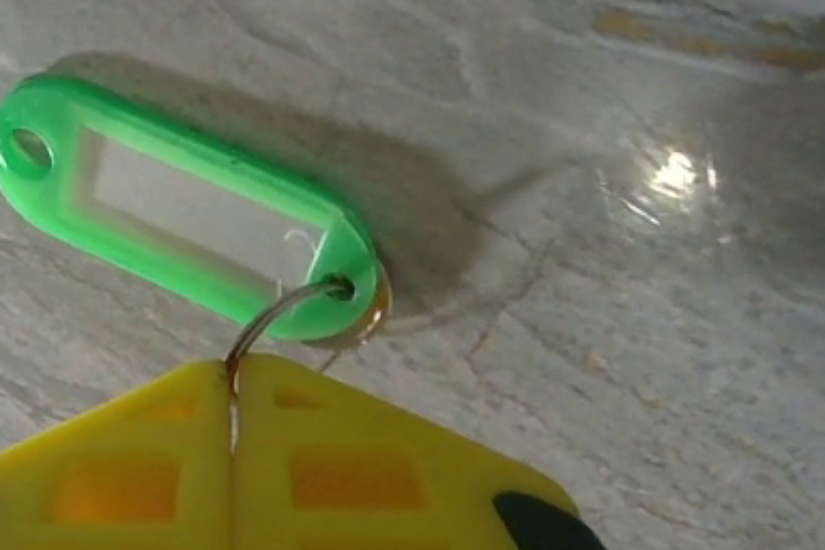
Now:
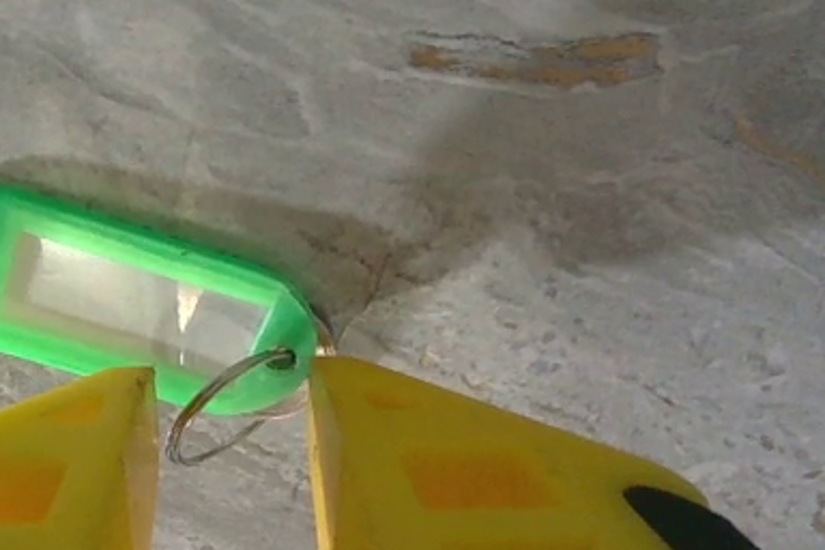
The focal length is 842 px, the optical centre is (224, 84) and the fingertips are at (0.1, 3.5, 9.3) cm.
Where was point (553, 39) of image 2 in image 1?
[784, 12]
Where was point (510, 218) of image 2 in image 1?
[709, 220]
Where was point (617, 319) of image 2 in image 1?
out of view
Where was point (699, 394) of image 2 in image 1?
out of view
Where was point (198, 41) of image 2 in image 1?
out of view
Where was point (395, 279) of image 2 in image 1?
[560, 268]
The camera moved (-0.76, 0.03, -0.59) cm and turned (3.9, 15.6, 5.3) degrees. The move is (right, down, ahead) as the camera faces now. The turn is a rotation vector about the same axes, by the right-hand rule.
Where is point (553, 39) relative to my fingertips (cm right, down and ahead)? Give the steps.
Match in image 1: (784, 12)
Lens distortion: small
Corrected for the turn = (784, 12) rotated by (-3.9, -15.6, -5.3) degrees = (491, 40)
Shift in x = 491 - 553 = -62 px
Pixels from centre = 491 - 224 = 267 px
Depth = (focal length · move right - pixels from centre · move ahead) / shift = (842 · (-0.76) - 267 · (-0.59)) / (-62) = (-639.92 - (-157.53)) / (-62) = -482.39 / (-62) = 7.8 cm
Right of the camera = (x - centre x) · depth / focal length = (553 - 224) · 7.8 / 842 = 3.0 cm
Down from the camera = (y - centre y) · depth / focal length = (39 - 84) · 7.8 / 842 = -0.4 cm
From the fingertips = (right, down, depth) - fingertips = (3.0, -0.4, 7.8) - (0.1, 3.5, 9.3) = (2.9, -3.9, -1.5) cm
If I closed now, would that point be between the fingertips? no
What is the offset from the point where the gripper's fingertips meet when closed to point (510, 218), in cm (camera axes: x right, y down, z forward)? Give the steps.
Match in image 1: (709, 220)
Lens distortion: small
Corrected for the turn = (709, 220) rotated by (-3.9, -15.6, -5.3) degrees = (454, 230)
Shift in x = 454 - 510 = -56 px
Pixels from centre = 454 - 224 = 230 px
Depth = (focal length · move right - pixels from centre · move ahead) / shift = (842 · (-0.76) - 230 · (-0.59)) / (-56) = (-639.92 - (-135.7)) / (-56) = -504.22 / (-56) = 9.0 cm
Right of the camera = (x - centre x) · depth / focal length = (510 - 224) · 9.0 / 842 = 3.1 cm
Down from the camera = (y - centre y) · depth / focal length = (218 - 84) · 9.0 / 842 = 1.4 cm
From the fingertips = (right, down, depth) - fingertips = (3.1, 1.4, 9.0) - (0.1, 3.5, 9.3) = (3.0, -2.1, -0.3) cm
If I closed now, would that point be between the fingertips? no
